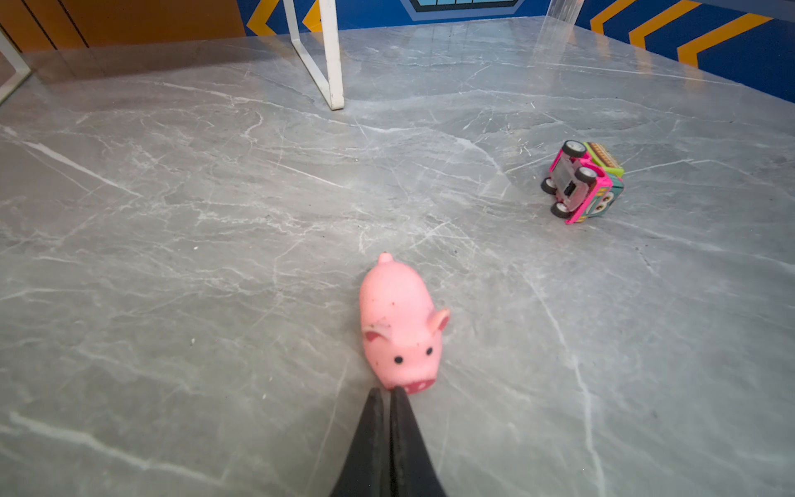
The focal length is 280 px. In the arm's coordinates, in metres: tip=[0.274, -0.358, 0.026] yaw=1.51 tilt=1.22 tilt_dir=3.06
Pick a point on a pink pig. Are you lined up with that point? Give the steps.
Pink pig: at (404, 323)
Going straight down, the gripper lands at: (383, 414)
Gap right in the image ~ 0.006 m
Gap up in the image ~ 0.020 m
Image right, in the arm's axes = (cos(yaw), sin(yaw)) = (cos(1.51), sin(1.51)) = (0.061, 0.998)
Image up, in the arm's axes = (-sin(yaw), cos(yaw)) = (-0.998, 0.061)
Move = gap right * image right + gap up * image up = 0.006 * (0.061, 0.998) + 0.020 * (-0.998, 0.061) = (-0.020, 0.007) m
Goal = tip + move = (0.274, -0.358) + (-0.020, 0.007) = (0.254, -0.351) m
Length of the move = sqrt((-0.020)**2 + 0.007**2) = 0.021 m
Lined up (within 0.02 m)? 0.021 >= 0.02, so no
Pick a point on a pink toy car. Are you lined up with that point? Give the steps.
Pink toy car: at (584, 182)
Going straight down, the gripper lands at: (383, 414)
Gap right in the image ~ 0.110 m
Gap up in the image ~ 0.100 m
Image right, in the arm's axes = (cos(yaw), sin(yaw)) = (cos(1.51), sin(1.51)) = (0.061, 0.998)
Image up, in the arm's axes = (-sin(yaw), cos(yaw)) = (-0.998, 0.061)
Move = gap right * image right + gap up * image up = 0.110 * (0.061, 0.998) + 0.100 * (-0.998, 0.061) = (-0.093, 0.116) m
Goal = tip + move = (0.274, -0.358) + (-0.093, 0.116) = (0.181, -0.242) m
Length of the move = sqrt((-0.093)**2 + 0.116**2) = 0.149 m
Lined up (within 0.02 m)? 0.149 >= 0.02, so no
